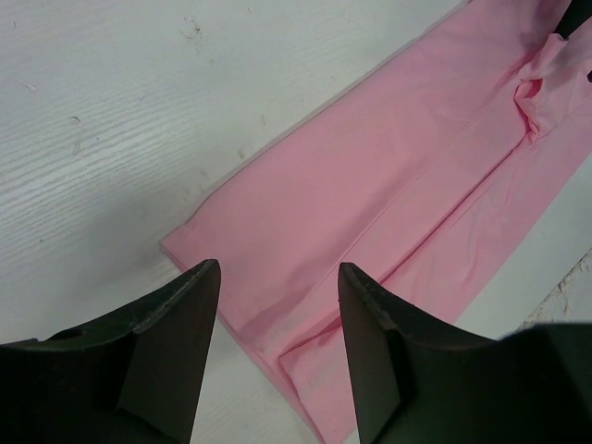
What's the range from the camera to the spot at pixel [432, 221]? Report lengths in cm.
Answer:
34.4
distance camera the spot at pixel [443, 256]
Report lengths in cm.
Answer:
35.4
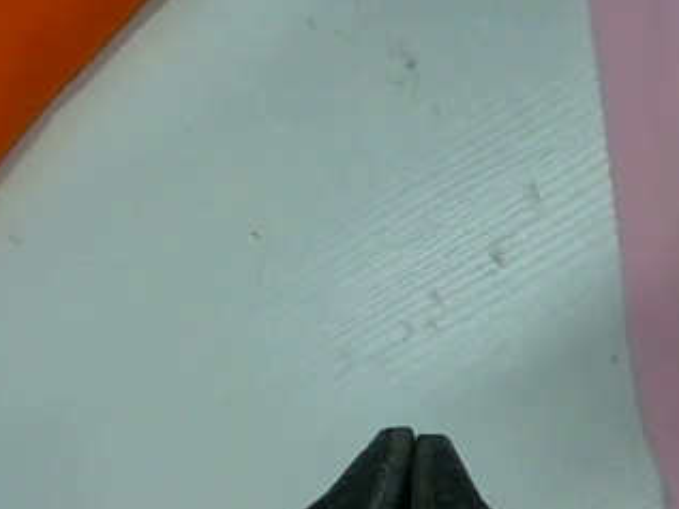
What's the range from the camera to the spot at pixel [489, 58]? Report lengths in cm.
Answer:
34.0
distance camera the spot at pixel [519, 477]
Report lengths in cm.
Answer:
33.4
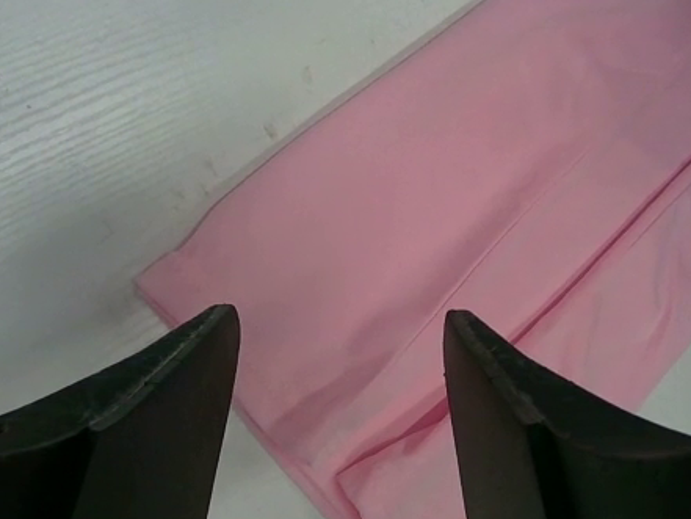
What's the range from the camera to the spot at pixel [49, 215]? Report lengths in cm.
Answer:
22.6
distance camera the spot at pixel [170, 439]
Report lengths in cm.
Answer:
10.0
